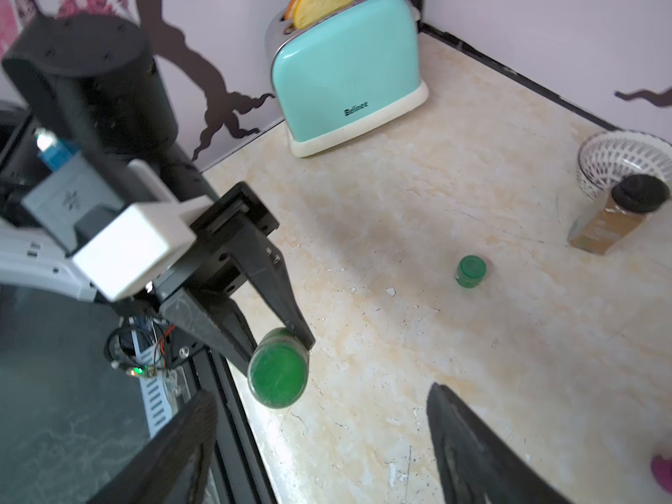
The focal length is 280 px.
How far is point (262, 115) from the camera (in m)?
0.699
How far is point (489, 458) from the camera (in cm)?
6.6
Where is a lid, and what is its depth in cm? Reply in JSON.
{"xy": [278, 364], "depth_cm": 15.2}
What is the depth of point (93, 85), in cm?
14.4
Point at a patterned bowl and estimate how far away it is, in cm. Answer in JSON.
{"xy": [620, 153], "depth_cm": 40.4}
